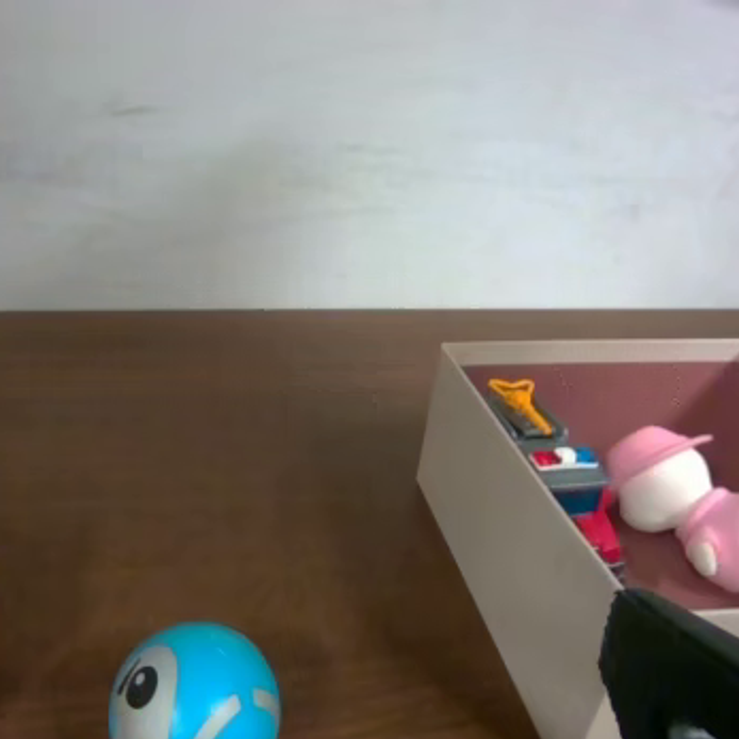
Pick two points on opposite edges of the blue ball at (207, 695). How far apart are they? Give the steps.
True size ≈ 5.5 cm
Opposite edges: (111, 695), (277, 695)
Size in pixels = 277 - 111 = 166 px
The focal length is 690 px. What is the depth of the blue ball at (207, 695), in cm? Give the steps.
Depth = focal length · true size / size in pixels = 690 · 5.5 / 166 = 22.9 cm
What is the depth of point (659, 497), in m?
0.362
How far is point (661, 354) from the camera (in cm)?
39.5
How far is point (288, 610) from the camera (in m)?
0.323
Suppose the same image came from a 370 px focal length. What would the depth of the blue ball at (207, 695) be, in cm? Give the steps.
Depth = focal length · true size / size in pixels = 370 · 5.5 / 166 = 12.3 cm
